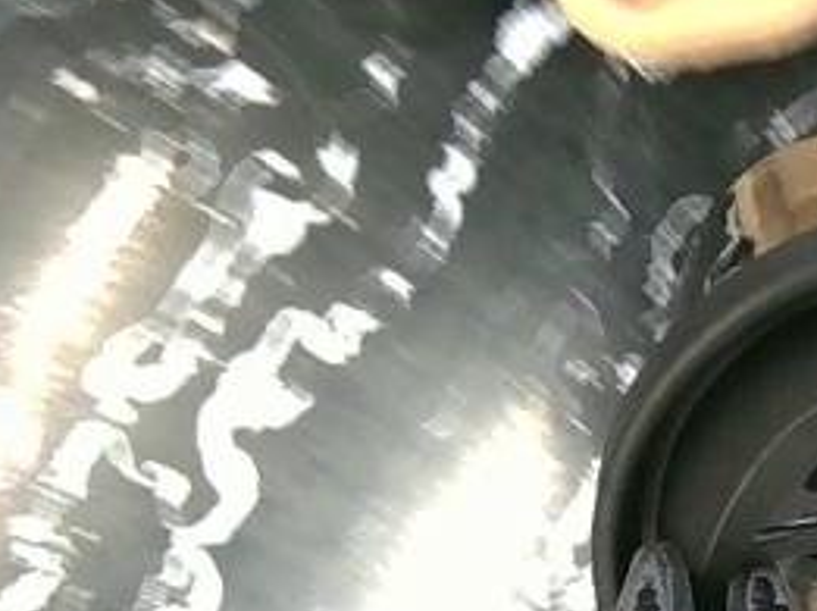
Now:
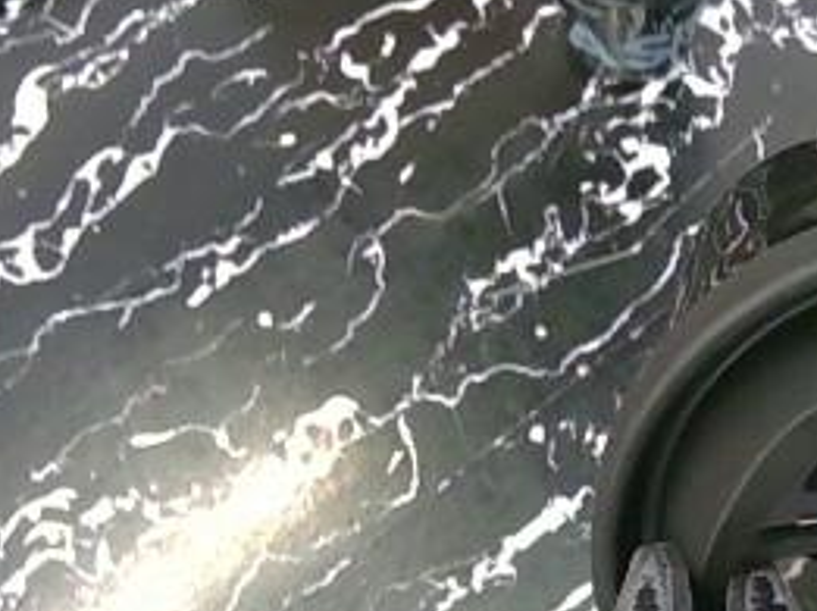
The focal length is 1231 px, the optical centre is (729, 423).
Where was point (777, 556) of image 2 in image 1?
moved
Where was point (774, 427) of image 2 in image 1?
moved
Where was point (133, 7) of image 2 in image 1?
out of view
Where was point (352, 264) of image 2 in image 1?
out of view
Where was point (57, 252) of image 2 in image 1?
out of view
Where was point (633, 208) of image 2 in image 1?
out of view
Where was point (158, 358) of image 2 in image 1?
out of view
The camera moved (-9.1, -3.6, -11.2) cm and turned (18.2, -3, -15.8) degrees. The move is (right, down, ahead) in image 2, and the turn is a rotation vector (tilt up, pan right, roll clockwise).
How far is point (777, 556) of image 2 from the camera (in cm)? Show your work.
Same point in image 1: it moved, so can't triangulate
Estimated depth ≈ 13.7 cm
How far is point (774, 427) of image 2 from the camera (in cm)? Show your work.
Same point in image 1: it moved, so can't triangulate
Estimated depth ≈ 13.0 cm
